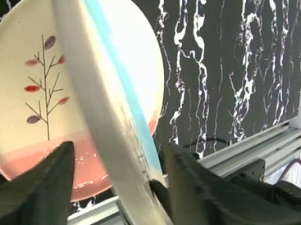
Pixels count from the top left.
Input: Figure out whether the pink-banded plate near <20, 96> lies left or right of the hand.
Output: Left, that's it.
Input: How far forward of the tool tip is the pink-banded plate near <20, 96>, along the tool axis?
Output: 9.6 centimetres more.
